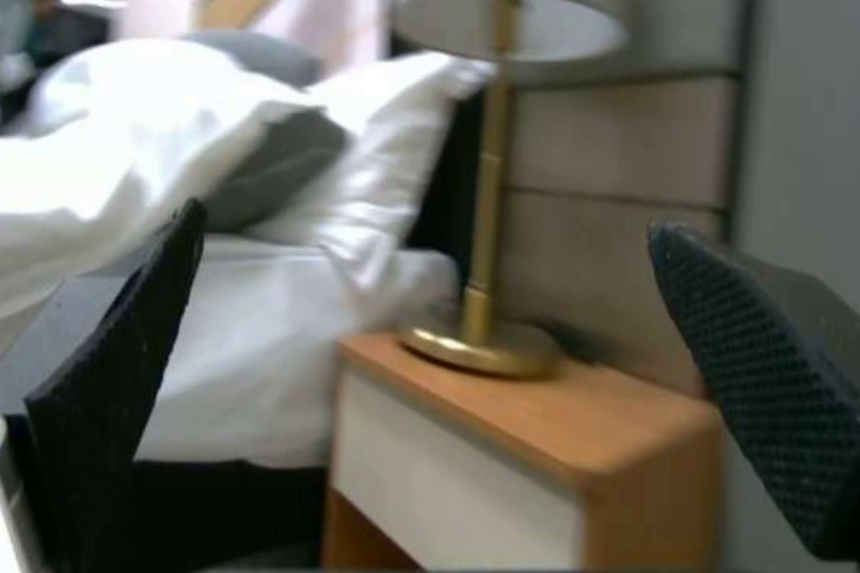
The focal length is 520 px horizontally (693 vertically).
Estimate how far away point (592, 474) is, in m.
0.454
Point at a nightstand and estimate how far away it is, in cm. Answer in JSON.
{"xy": [518, 456], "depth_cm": 50.8}
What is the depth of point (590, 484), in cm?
45.1
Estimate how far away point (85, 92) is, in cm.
67.0
